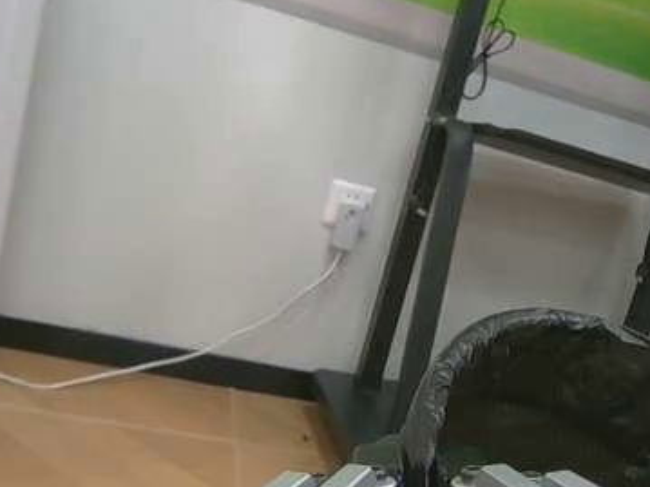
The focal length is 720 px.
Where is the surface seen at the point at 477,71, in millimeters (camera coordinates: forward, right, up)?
(1333, 286, 320)

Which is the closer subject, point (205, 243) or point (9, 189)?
point (9, 189)

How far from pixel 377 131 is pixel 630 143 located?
1.719ft

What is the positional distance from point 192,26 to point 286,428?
71.0 cm

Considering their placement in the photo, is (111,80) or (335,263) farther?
(335,263)

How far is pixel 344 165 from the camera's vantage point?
1332 millimetres

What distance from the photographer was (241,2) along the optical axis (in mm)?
1257

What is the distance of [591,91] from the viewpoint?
4.509 ft

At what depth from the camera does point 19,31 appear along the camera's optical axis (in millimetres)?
912

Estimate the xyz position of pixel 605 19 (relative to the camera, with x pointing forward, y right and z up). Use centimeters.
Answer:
(135.2, 53.9, 43.0)

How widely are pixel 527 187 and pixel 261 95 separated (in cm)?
54.0

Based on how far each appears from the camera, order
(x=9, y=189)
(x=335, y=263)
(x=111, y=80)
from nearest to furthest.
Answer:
(x=9, y=189), (x=111, y=80), (x=335, y=263)

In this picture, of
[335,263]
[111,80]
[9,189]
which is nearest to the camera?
[9,189]

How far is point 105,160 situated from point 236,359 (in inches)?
16.88

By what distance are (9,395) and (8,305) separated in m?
0.229

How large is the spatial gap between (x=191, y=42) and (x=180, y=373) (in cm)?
59.5

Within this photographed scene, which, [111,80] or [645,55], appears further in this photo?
[645,55]

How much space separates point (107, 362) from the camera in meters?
1.323

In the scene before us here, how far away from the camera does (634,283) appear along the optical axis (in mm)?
1462

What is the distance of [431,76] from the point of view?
1.325m

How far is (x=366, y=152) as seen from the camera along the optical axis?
133.3cm

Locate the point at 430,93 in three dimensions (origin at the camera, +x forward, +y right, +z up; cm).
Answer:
(133.0, 19.8, 27.7)

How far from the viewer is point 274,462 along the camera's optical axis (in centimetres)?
110.9
